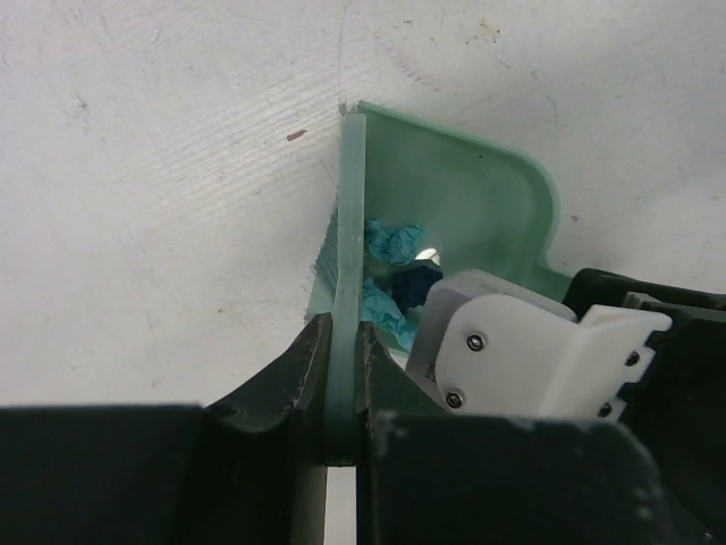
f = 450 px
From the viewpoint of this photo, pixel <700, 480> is 13.0 centimeters away.
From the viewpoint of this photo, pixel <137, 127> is 26.1 centimeters away.
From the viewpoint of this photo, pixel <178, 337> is 30.0 centimeters away.
